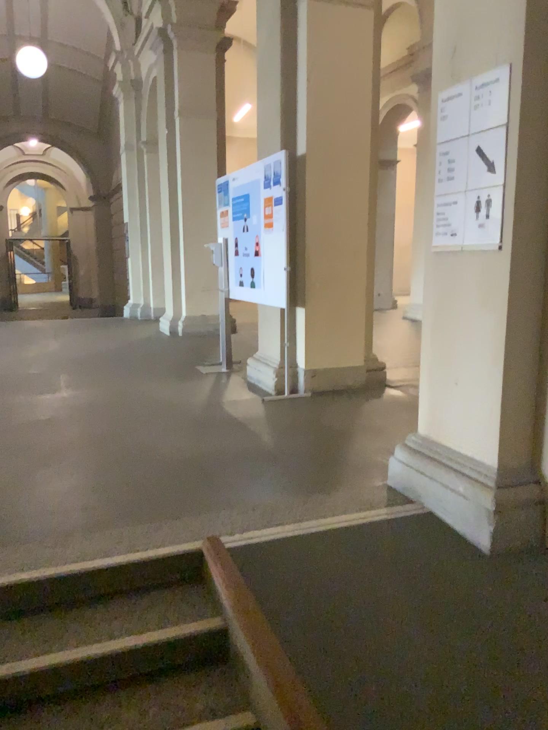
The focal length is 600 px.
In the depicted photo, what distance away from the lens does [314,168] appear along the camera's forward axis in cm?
477

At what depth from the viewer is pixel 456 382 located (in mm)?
2605

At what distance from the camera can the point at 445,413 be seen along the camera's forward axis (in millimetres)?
2713

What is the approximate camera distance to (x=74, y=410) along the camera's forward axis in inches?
177

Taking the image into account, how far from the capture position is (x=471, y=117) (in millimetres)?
2432

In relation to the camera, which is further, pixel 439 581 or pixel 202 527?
pixel 202 527

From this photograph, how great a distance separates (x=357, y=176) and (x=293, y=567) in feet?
11.7

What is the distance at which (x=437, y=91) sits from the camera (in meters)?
2.59

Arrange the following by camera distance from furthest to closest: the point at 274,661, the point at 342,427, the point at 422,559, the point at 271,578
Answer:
1. the point at 342,427
2. the point at 422,559
3. the point at 271,578
4. the point at 274,661

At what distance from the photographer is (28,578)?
216 centimetres

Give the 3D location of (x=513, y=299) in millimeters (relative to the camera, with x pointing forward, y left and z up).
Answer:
(2293, -914, 218)

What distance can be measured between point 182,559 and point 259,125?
371 cm

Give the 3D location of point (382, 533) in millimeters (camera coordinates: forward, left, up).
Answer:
(2545, -461, -743)

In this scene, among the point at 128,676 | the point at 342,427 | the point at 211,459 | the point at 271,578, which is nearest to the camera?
the point at 128,676

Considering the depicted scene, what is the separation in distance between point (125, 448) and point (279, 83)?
10.1ft

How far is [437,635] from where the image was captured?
6.31 ft

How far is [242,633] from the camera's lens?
6.02 feet

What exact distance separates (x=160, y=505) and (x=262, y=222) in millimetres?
2668

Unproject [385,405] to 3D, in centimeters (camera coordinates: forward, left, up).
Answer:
(468, -87, -37)

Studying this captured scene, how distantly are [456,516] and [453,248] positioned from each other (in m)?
1.13

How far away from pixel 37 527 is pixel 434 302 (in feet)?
6.55

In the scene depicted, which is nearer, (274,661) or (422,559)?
(274,661)

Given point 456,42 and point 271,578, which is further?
point 456,42
